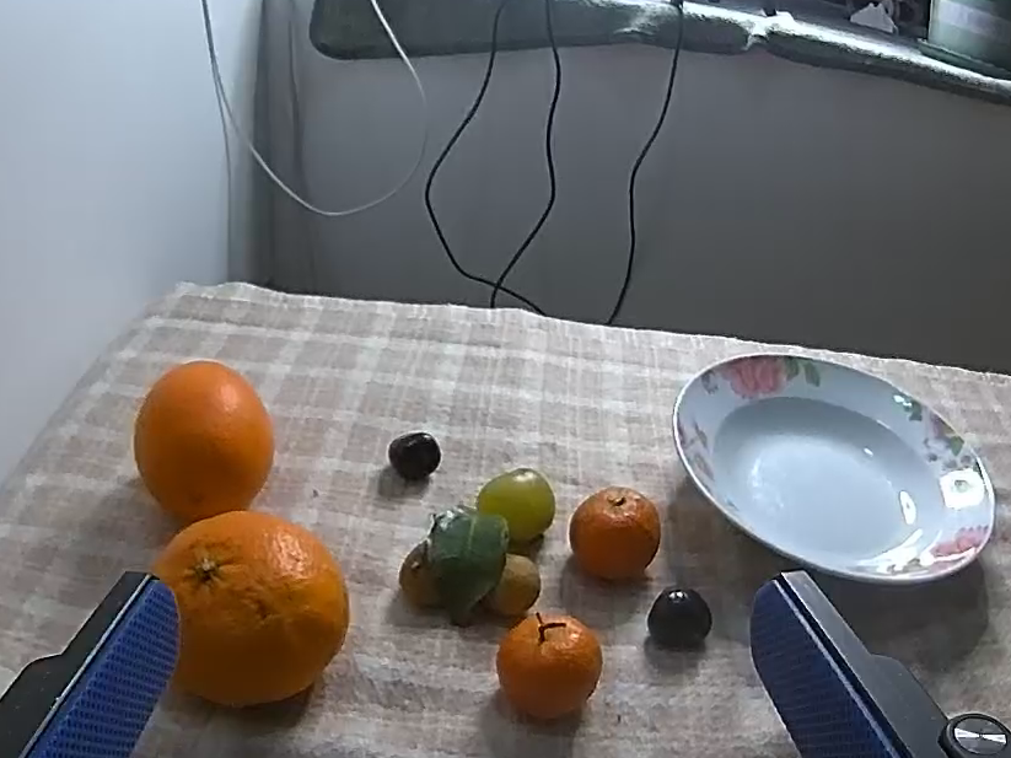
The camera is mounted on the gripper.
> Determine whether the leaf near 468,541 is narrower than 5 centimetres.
yep
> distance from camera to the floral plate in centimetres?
36.7 centimetres
